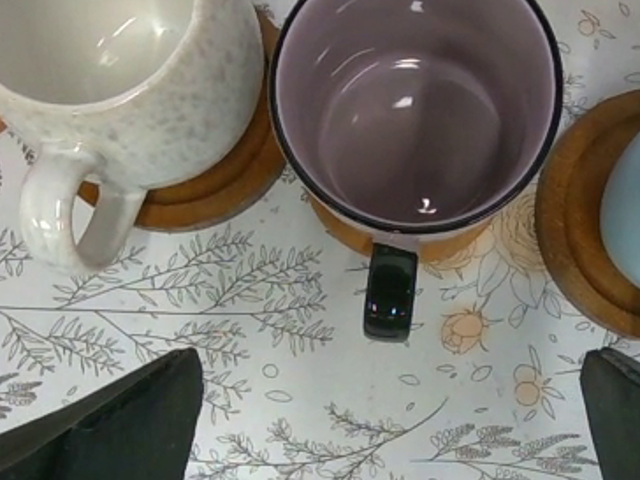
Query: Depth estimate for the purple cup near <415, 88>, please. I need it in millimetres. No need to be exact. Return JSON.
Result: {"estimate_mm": 288}
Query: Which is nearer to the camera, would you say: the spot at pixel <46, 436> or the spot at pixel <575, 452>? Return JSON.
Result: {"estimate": "spot at pixel <46, 436>"}
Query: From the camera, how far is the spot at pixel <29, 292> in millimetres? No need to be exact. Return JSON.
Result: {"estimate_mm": 307}
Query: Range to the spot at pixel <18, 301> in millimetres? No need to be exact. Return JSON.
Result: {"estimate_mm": 307}
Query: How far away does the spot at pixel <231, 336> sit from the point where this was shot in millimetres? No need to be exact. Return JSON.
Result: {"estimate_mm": 297}
